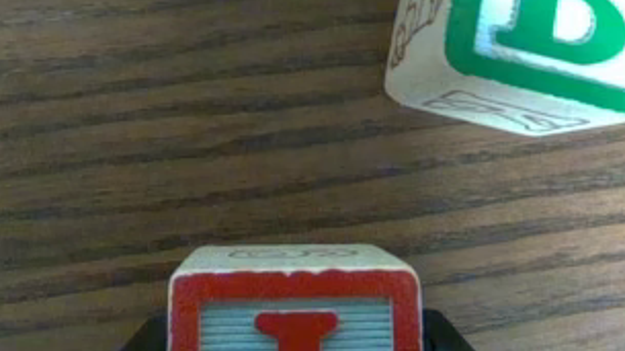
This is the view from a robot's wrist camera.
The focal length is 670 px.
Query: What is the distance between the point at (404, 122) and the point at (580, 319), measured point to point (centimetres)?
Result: roughly 4.5 centimetres
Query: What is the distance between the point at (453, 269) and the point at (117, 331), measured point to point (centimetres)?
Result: roughly 5.5 centimetres
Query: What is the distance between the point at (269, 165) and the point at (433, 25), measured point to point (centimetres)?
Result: roughly 3.6 centimetres
